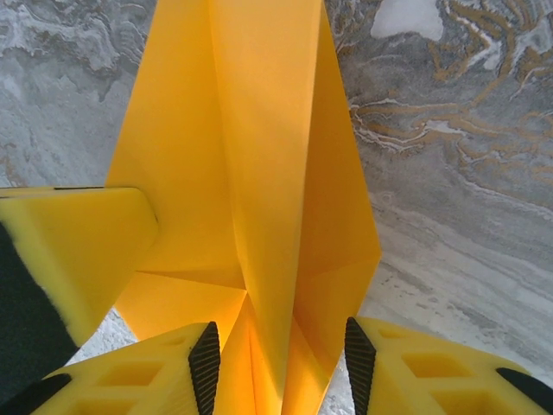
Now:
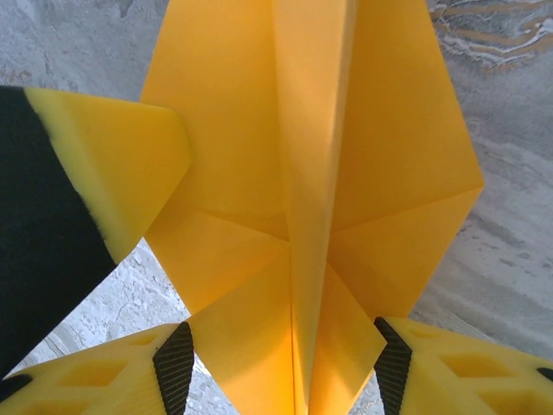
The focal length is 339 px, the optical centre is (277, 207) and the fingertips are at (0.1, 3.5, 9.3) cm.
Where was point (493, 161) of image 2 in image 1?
[404, 225]
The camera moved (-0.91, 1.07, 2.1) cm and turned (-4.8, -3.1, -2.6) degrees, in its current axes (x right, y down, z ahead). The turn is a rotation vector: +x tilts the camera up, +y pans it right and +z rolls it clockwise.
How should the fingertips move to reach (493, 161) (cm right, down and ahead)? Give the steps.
In image 1: (404, 225)
Lens distortion: small
Without the rotation = (404, 225) rotated by (4.8, 3.1, 2.6) degrees = (425, 203)
Disparity in x = 425 - 493 = -68 px
Pixels from centre = 425 - 277 = 148 px
Depth = (focal length × move right - pixels from centre × move ahead) / disparity = (339 × (-0.91) - 148 × 2.1) / (-68) = (-308.49 - 310.8) / (-68) = -619.29 / (-68) = 9.1 cm
Right of the camera = (x - centre x) × depth / focal length = (493 - 277) × 9.1 / 339 = 5.8 cm
Down from the camera = (y - centre y) × depth / focal length = (161 - 207) × 9.1 / 339 = -1.2 cm
From the fingertips = (right, down, depth) - fingertips = (5.8, -1.2, 9.1) - (0.1, 3.5, 9.3) = (5.7, -4.7, -0.2) cm
Between the fingers? no
